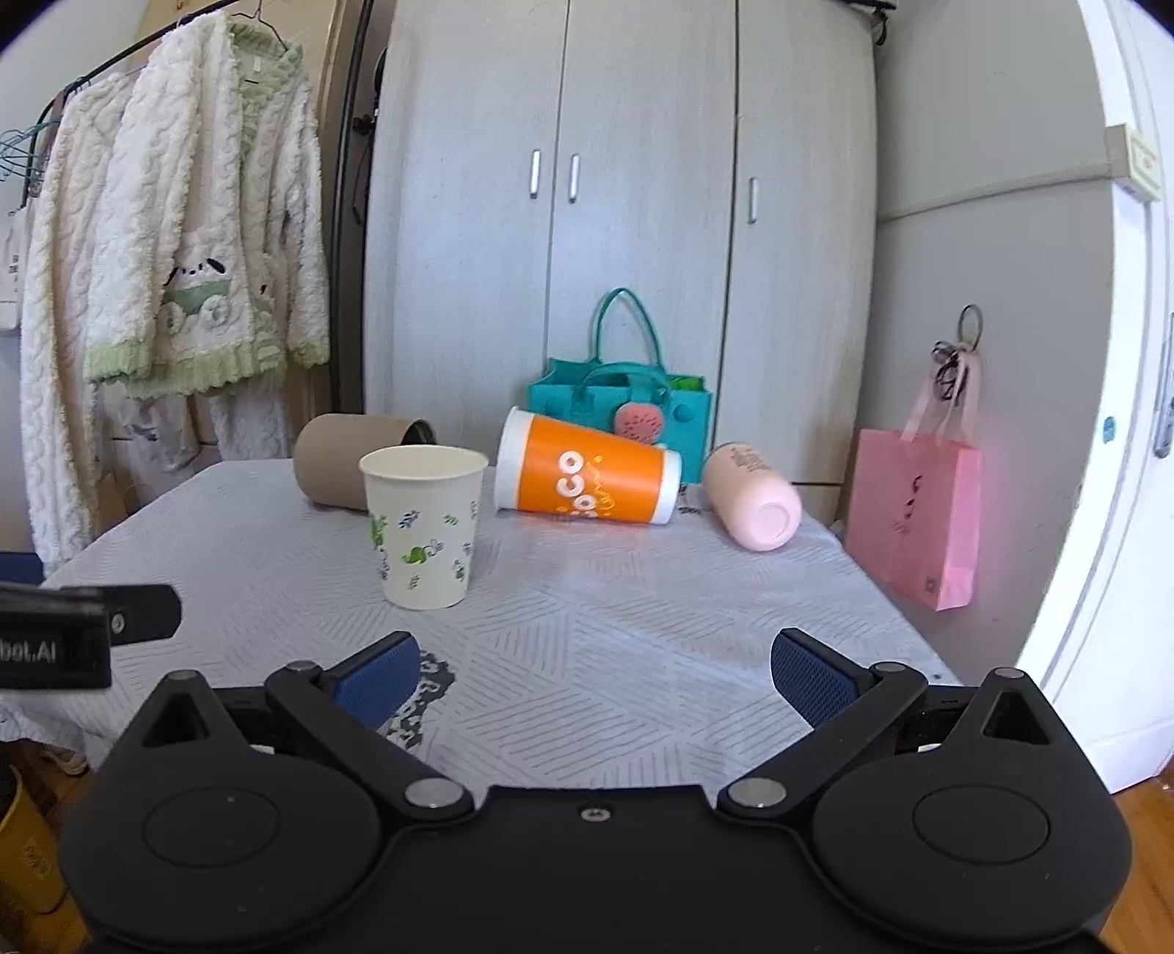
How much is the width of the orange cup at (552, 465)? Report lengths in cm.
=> About 6.8 centimetres, judging by the image.
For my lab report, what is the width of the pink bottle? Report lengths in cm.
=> Best guess: 5.6 centimetres.
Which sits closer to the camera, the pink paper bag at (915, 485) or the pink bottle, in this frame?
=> It looks like the pink bottle is nearer.
